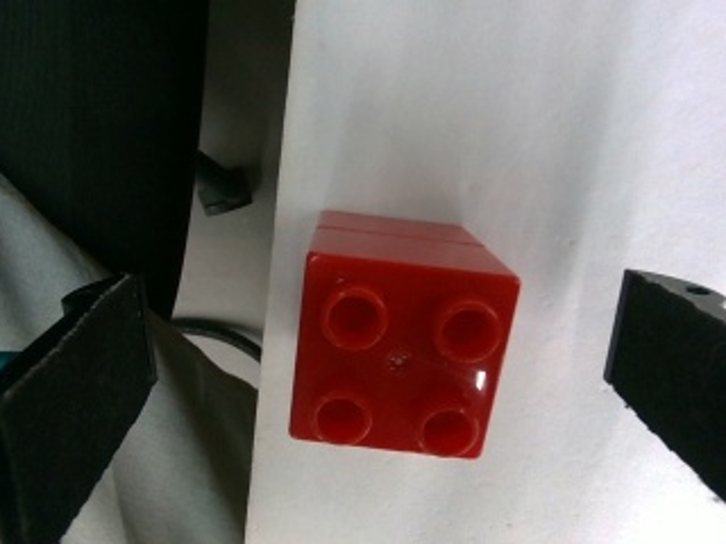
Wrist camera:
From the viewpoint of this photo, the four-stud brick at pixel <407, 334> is 0.072 m away.
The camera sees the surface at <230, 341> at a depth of 0.631 m.
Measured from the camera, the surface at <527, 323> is 0.116 m away.
